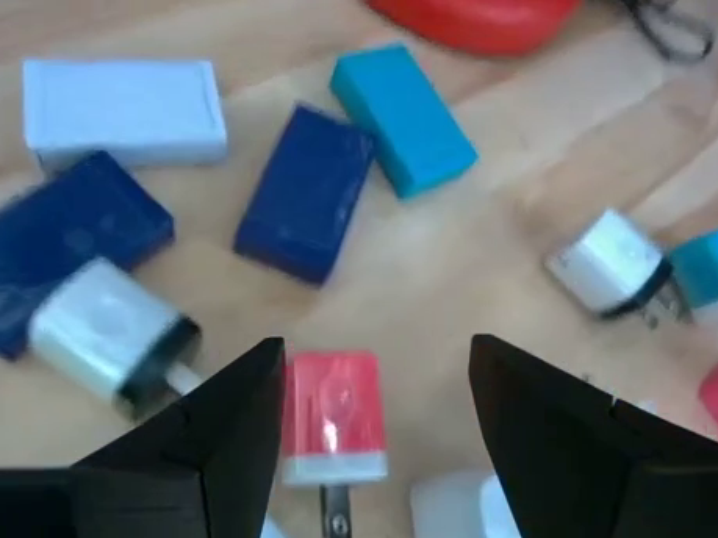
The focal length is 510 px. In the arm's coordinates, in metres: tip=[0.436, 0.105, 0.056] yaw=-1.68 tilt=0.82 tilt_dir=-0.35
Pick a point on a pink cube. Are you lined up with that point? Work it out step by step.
Pink cube: at (332, 421)
Going straight down, the gripper lands at: (349, 398)
Gap right in the image ≈ -0.004 m
Gap up in the image ≈ -0.007 m
Image right, in the arm's axes = (cos(yaw), sin(yaw)) = (cos(-1.68), sin(-1.68)) = (-0.109, -0.994)
Image up, in the arm's axes = (-sin(yaw), cos(yaw)) = (0.994, -0.109)
Move = gap right × image right + gap up × image up = -0.004 × (-0.109, -0.994) + (-0.007) × (0.994, -0.109) = (-0.007, 0.005) m
New position = tip + move = (0.436, 0.105) + (-0.007, 0.005) = (0.429, 0.110) m
Length of the move = √((-0.007)² + 0.005²) = 0.009 m
Lined up (within 0.02 m)? 0.009 < 0.02, so yes
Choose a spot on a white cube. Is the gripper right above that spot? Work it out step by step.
White cube: at (111, 338)
Going straight down, the gripper lands at: (349, 398)
Gap right in the image ≈ -0.064 m
Gap up in the image ≈ 0.011 m
Image right, in the arm's axes = (cos(yaw), sin(yaw)) = (cos(-1.68), sin(-1.68)) = (-0.109, -0.994)
Image up, in the arm's axes = (-sin(yaw), cos(yaw)) = (0.994, -0.109)
Move = gap right × image right + gap up × image up = -0.064 × (-0.109, -0.994) + 0.011 × (0.994, -0.109) = (0.018, 0.062) m
New position = tip + move = (0.436, 0.105) + (0.018, 0.062) = (0.454, 0.167) m
Length of the move = √(0.018² + 0.062²) = 0.065 m
Lined up (within 0.02 m)? 0.065 ≥ 0.02, so no
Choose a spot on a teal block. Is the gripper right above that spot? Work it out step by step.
Teal block: at (402, 96)
Going straight down, the gripper lands at: (349, 398)
Gap right in the image ≈ 0.025 m
Gap up in the image ≈ 0.123 m
Image right, in the arm's axes = (cos(yaw), sin(yaw)) = (cos(-1.68), sin(-1.68)) = (-0.109, -0.994)
Image up, in the arm's axes = (-sin(yaw), cos(yaw)) = (0.994, -0.109)
Move = gap right × image right + gap up × image up = 0.025 × (-0.109, -0.994) + 0.123 × (0.994, -0.109) = (0.120, -0.038) m
New position = tip + move = (0.436, 0.105) + (0.120, -0.038) = (0.556, 0.067) m
Length of the move = √(0.120² + (-0.038)²) = 0.126 m
Lined up (within 0.02 m)? 0.126 ≥ 0.02, so no
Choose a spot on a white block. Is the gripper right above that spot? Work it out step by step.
White block: at (125, 108)
Going straight down, the gripper lands at: (349, 398)
Gap right in the image ≈ -0.076 m
Gap up in the image ≈ 0.093 m
Image right, in the arm's axes = (cos(yaw), sin(yaw)) = (cos(-1.68), sin(-1.68)) = (-0.109, -0.994)
Image up, in the arm's axes = (-sin(yaw), cos(yaw)) = (0.994, -0.109)
Move = gap right × image right + gap up × image up = -0.076 × (-0.109, -0.994) + 0.093 × (0.994, -0.109) = (0.101, 0.065) m
New position = tip + move = (0.436, 0.105) + (0.101, 0.065) = (0.537, 0.170) m
Length of the move = √(0.101² + 0.065²) = 0.120 m
Lined up (within 0.02 m)? 0.120 ≥ 0.02, so no
